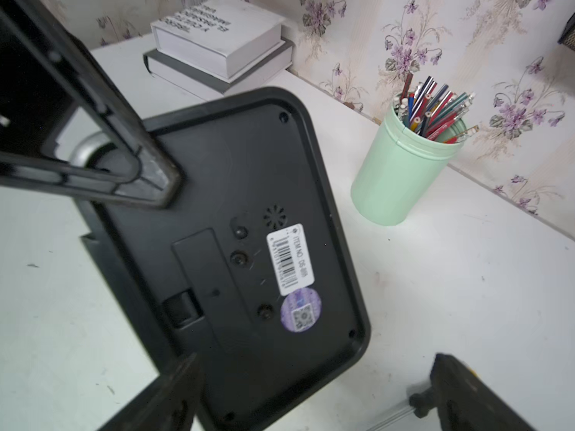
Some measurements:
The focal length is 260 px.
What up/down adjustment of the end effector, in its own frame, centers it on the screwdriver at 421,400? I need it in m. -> down by 0.198 metres
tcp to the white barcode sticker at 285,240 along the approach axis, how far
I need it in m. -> 0.046 metres
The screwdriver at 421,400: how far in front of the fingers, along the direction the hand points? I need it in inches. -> 4.2 inches
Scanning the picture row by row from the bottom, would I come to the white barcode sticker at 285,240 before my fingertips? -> no
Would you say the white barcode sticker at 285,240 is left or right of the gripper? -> left
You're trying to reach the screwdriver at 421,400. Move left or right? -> right
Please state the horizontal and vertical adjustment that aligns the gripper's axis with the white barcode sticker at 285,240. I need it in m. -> left by 0.014 metres, up by 0.023 metres
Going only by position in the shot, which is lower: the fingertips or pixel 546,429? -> pixel 546,429
